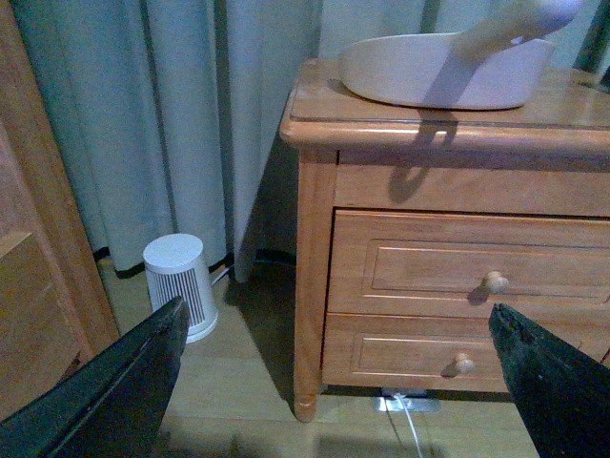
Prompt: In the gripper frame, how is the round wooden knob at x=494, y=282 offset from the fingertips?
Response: Right by 20.7 centimeters, down by 19.4 centimeters and forward by 26.8 centimeters

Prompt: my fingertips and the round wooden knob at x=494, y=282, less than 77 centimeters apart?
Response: Yes

